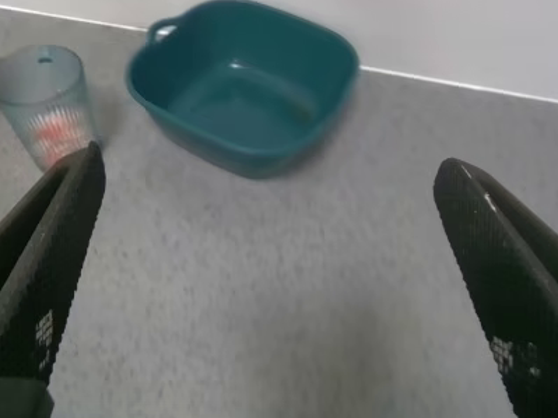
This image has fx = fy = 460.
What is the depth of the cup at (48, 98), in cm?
40.2
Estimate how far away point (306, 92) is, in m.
0.538
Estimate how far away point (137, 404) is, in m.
0.345
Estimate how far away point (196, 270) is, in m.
0.415
